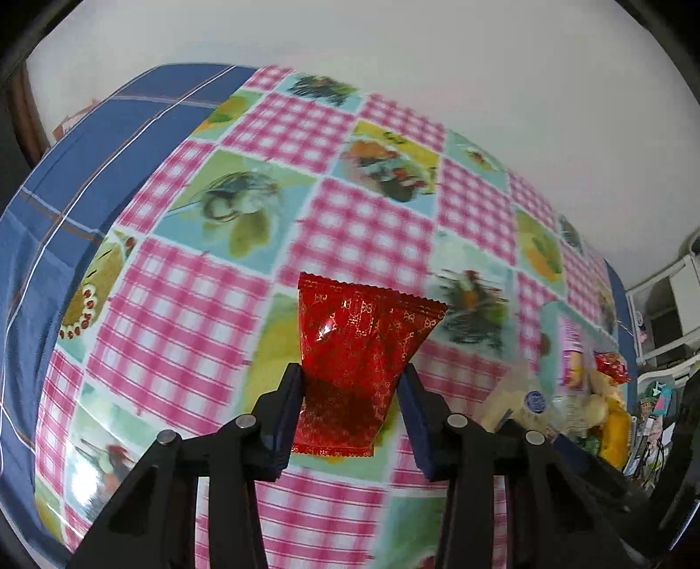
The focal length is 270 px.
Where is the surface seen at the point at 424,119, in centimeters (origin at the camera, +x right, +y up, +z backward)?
(11.1, 24.8, -33.9)

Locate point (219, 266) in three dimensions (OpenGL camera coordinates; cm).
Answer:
(-9.8, 1.4, -18.7)

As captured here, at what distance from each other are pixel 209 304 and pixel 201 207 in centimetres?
9.1

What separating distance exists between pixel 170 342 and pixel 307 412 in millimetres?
116

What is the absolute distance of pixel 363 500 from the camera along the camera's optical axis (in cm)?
14.3

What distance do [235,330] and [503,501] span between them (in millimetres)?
288

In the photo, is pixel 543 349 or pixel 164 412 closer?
pixel 164 412

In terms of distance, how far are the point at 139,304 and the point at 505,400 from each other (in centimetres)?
25.5

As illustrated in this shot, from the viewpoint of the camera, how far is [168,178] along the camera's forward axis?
0.20 m

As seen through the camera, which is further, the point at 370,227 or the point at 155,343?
the point at 370,227

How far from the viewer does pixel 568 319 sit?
0.788 ft

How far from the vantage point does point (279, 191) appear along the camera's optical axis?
23.1 cm

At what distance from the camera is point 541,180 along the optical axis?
36.8cm

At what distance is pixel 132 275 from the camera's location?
0.16m

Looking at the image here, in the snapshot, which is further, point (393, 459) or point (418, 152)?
point (418, 152)

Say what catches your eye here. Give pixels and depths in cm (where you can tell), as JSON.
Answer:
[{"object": "blue cloth", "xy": [55, 184]}, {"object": "shiny red snack packet", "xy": [358, 347], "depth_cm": 10.0}, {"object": "checked tablecloth", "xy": [182, 303], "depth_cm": 16.8}]

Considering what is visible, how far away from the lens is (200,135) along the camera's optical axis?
235 millimetres

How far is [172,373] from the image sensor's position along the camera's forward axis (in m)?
0.15
